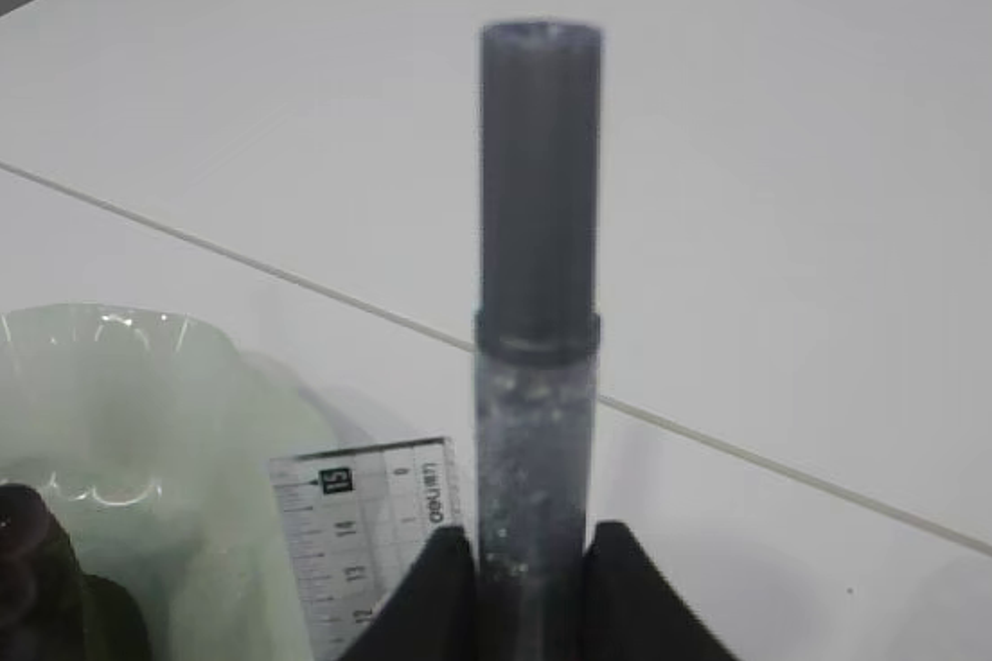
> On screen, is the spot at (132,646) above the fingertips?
no
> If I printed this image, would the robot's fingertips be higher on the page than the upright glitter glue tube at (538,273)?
no
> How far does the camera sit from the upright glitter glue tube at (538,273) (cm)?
~9.0 centimeters
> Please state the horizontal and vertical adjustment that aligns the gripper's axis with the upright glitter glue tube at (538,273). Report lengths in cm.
right: 0.1 centimeters, then up: 4.5 centimeters
